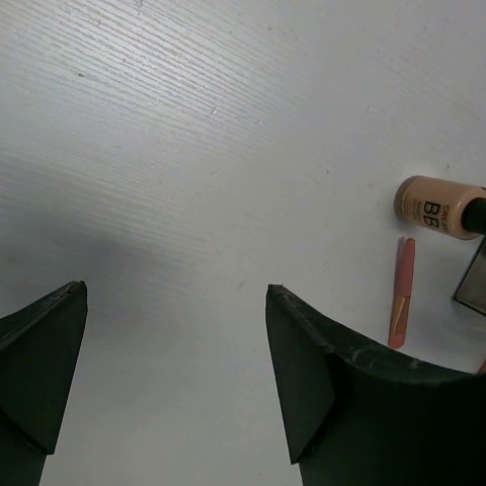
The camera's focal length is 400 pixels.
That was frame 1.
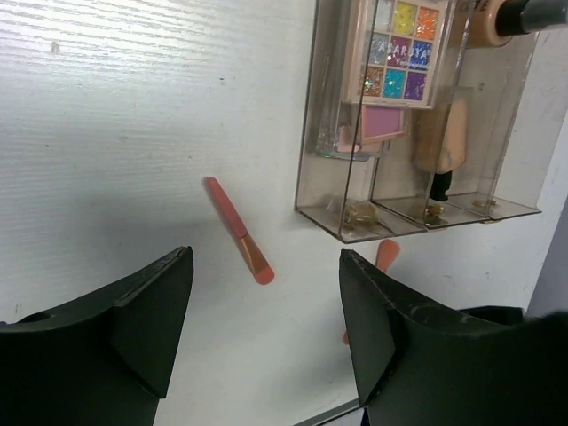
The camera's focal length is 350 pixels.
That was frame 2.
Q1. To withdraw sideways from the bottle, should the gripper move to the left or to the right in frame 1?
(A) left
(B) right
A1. (A)

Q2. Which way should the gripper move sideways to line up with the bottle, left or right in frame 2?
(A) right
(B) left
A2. (A)

